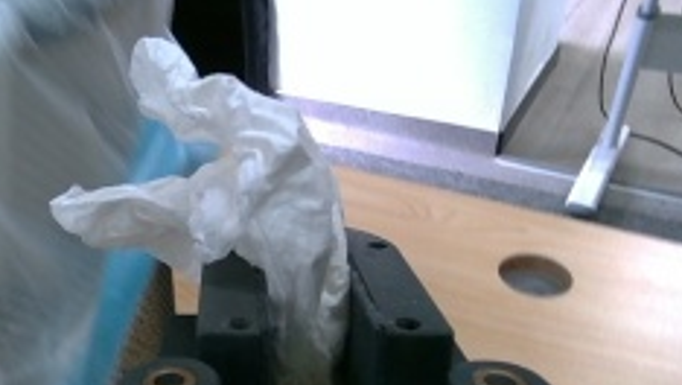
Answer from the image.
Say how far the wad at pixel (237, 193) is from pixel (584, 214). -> 1.68 metres
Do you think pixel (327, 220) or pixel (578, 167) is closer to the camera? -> pixel (327, 220)
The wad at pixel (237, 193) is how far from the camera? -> 0.09 metres
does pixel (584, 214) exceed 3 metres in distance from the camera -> no
